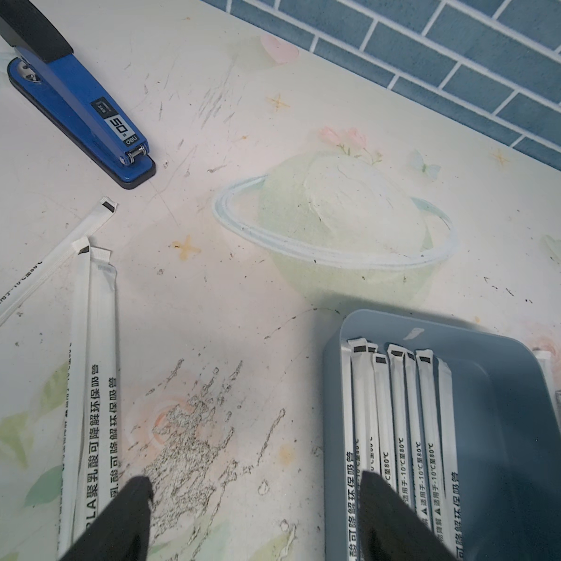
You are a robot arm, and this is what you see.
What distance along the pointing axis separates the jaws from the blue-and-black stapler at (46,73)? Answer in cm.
22.9 cm.
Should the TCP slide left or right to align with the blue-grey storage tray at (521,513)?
Right.
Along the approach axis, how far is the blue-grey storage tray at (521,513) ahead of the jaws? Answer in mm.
88 mm.
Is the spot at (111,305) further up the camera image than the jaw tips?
Yes.
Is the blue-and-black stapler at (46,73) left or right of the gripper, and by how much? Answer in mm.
Left: 160 mm.
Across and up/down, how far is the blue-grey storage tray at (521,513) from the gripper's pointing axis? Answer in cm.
Right: 21.3 cm, down: 16.5 cm.
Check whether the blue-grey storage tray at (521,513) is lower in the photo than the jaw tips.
Yes.
